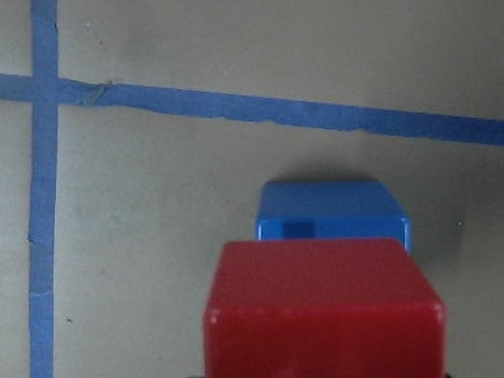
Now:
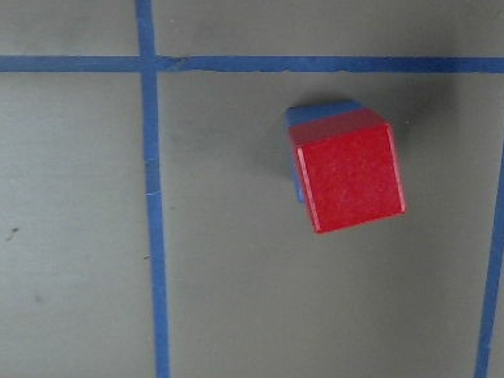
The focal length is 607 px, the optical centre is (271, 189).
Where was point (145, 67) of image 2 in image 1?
[40, 95]
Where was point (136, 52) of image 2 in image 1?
[27, 70]
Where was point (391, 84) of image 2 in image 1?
[439, 159]
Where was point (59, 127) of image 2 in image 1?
out of view
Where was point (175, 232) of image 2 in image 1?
[72, 358]
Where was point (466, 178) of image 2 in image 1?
out of view
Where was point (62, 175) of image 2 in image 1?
out of view
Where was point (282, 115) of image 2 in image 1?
[256, 192]
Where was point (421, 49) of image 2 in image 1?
[494, 106]
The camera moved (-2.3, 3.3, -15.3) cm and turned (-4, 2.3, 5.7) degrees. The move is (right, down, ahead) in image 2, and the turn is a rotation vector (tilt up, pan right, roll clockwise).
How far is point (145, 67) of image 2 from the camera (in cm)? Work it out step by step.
Match in image 1: (40, 95)
Lens distortion: small
Without the rotation = (40, 95) rotated by (4, -2.3, -5.7) degrees = (-2, 75)
Disparity in x = -2 - 145 = -147 px
Pixels from centre = -2 - 271 = -273 px
Depth = (focal length * move right - pixels from centre * move ahead) / disparity = (607 * (-2.3) - (-273) * (-15.3)) / (-147) = (-1396.1 - 4176.9) / (-147) = -5573 / (-147) = 37.9 cm
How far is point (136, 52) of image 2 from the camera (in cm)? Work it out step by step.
Match in image 1: (27, 70)
Lens distortion: small
Without the rotation = (27, 70) rotated by (4, -2.3, -5.7) degrees = (-19, 50)
Disparity in x = -19 - 136 = -155 px
Pixels from centre = -19 - 271 = -290 px
Depth = (focal length * move right - pixels from centre * move ahead) / disparity = (607 * (-2.3) - (-290) * (-15.3)) / (-155) = (-1396.1 - 4437) / (-155) = -5833.1 / (-155) = 37.6 cm
